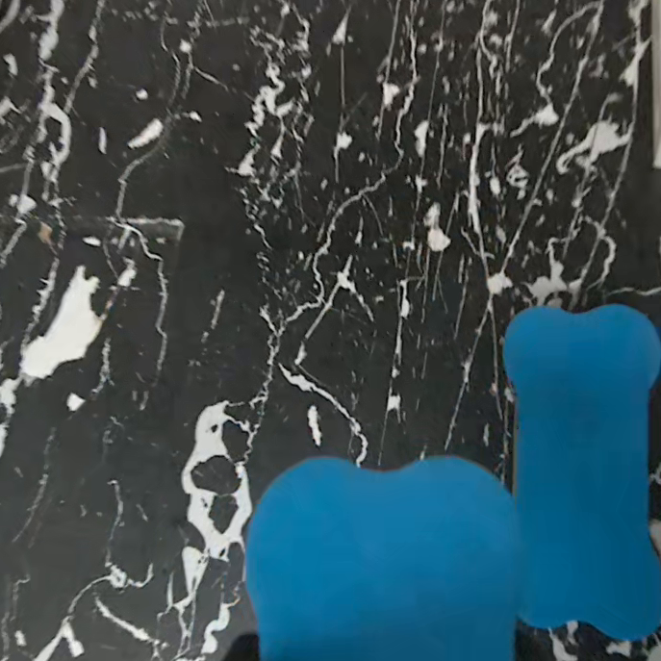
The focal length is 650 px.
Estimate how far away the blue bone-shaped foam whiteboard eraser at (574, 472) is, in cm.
15.4
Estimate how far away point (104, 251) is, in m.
0.24
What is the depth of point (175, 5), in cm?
26.1
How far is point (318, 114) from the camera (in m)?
0.23
